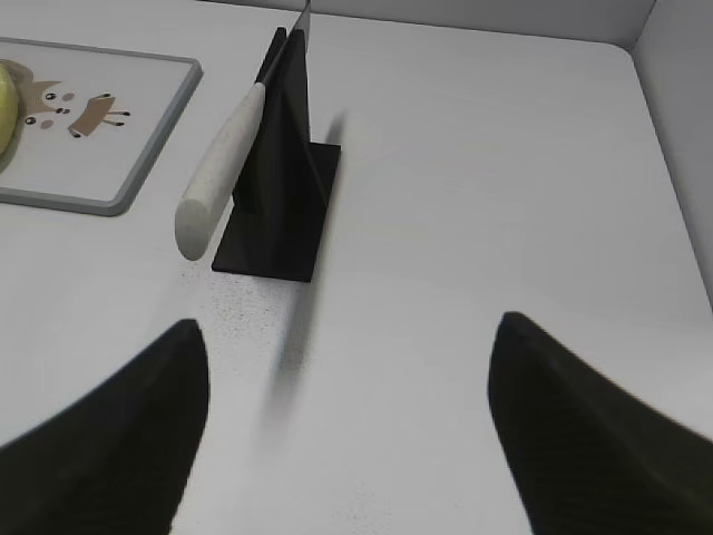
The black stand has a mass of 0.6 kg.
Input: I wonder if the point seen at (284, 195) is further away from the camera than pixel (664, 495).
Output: yes
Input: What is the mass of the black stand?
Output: 0.6 kg
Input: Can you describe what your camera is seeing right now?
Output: A plain white surface with raised edges at the back and right holds a black stand with a pale-handled item leaning on it. At the left is part of a grey-rimmed board with a cartoon animal on it, and something yellow-green sits at its edge. Two blurry dark gripper fingers show at the bottom.
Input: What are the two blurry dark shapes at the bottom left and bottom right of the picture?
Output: Your gripper's fingers
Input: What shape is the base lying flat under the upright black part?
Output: It is a flat rectangle.
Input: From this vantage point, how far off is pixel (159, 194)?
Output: Pixel (159, 194) sits about 47.0 cm away.
